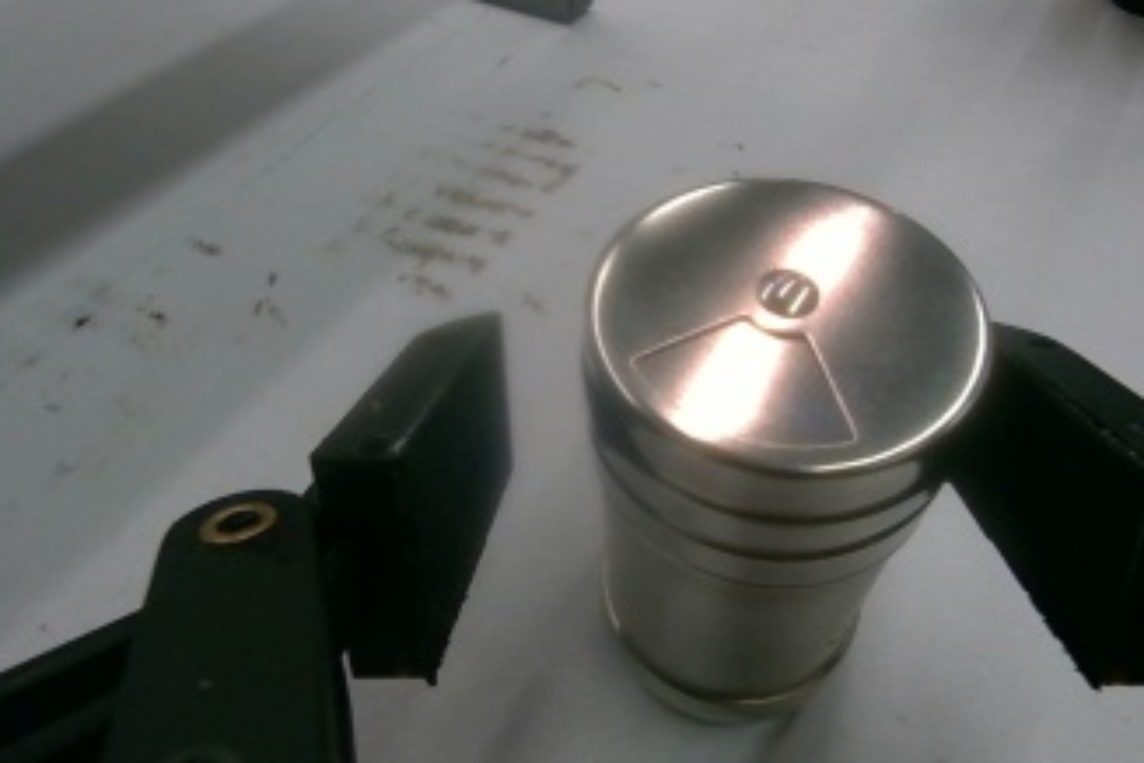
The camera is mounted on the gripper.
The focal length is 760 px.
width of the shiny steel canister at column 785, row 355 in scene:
3 centimetres
